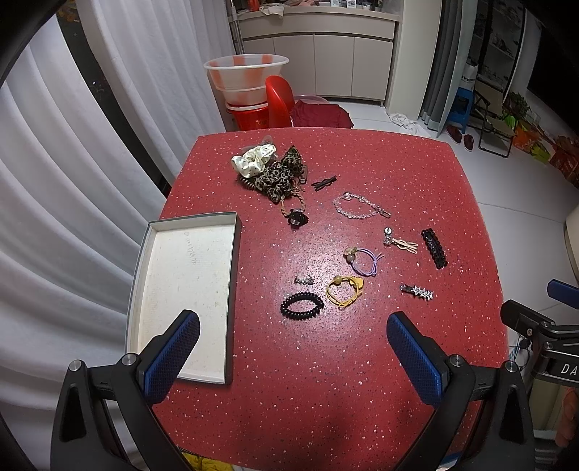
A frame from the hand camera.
distance camera point (347, 412)
Measure in cm. Looks like 25.3 cm.
Now determine: point (374, 85) or point (126, 371), which is farther from the camera? Probably point (374, 85).
Please determine whether point (174, 109) is closer to the camera than point (186, 393). no
Depth of point (339, 57) from the viewer? Measure in cm. 116.0 cm from the camera.
